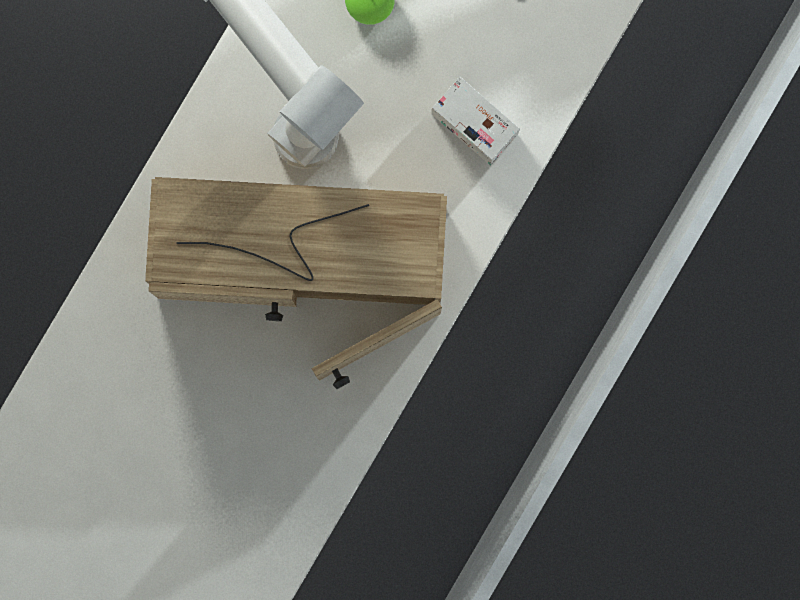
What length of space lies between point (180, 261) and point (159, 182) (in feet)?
0.400

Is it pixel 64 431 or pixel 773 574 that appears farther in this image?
pixel 773 574

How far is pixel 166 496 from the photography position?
473.2 centimetres

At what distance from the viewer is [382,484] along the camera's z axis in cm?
546.7

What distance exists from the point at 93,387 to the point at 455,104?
707 millimetres

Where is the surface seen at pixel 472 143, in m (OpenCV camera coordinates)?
(0.110, -0.238, 4.687)

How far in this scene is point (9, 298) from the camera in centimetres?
548.8

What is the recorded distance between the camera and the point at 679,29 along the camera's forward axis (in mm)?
5516

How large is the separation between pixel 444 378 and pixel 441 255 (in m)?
0.938

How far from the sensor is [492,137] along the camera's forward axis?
468.5 cm

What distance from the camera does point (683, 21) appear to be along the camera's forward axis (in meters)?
5.517

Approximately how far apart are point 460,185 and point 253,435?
50.1cm

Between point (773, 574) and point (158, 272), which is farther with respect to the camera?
point (773, 574)

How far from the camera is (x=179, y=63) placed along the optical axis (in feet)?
18.087

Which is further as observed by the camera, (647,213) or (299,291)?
(647,213)

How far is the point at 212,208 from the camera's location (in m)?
4.569

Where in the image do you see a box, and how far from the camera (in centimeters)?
[475,120], 468.6 centimeters

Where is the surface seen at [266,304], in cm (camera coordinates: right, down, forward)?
(-20.5, 0.7, 472.7)
